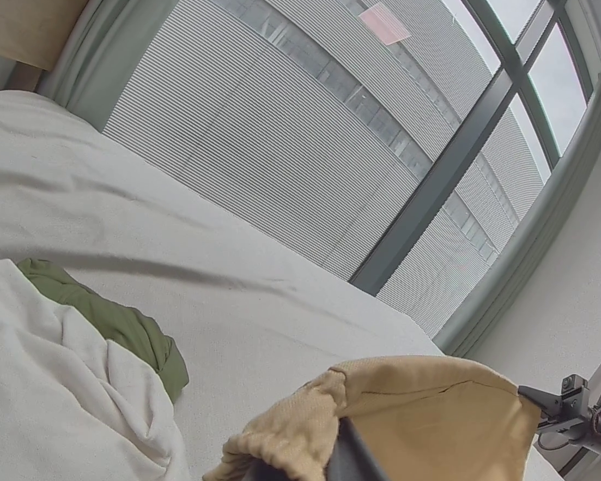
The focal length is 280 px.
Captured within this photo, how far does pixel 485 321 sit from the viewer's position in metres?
1.649

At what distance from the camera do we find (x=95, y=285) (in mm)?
243

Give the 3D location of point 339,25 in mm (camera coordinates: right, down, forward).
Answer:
(154, -903, 1022)

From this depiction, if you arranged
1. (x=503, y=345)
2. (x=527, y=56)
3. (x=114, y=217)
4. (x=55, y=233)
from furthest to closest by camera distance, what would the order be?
(x=503, y=345) > (x=527, y=56) > (x=114, y=217) > (x=55, y=233)

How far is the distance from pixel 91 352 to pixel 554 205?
234.1 cm

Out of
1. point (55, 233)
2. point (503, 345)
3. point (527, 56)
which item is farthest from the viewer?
point (503, 345)

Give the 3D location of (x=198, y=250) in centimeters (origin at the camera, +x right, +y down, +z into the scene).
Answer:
(-18.2, 1.6, 48.9)

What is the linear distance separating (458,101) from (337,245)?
1.031 meters

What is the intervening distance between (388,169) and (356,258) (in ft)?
1.557

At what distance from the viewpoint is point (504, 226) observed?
1.592 m

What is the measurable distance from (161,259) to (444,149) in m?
1.506

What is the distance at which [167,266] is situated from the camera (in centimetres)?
36.8

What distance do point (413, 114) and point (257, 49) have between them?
780 mm

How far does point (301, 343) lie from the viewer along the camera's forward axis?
1.404ft

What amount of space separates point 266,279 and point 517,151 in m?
1.810

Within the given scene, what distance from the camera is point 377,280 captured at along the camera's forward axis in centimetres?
137.1

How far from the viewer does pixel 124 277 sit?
0.289m

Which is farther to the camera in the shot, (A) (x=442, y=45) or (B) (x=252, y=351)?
(A) (x=442, y=45)

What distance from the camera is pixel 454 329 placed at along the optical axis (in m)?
1.579

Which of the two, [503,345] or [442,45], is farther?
[503,345]

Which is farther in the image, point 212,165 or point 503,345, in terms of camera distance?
point 503,345

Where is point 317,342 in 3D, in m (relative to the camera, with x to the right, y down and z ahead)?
(0.029, 0.176, 0.469)

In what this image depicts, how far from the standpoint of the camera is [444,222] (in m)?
1.420
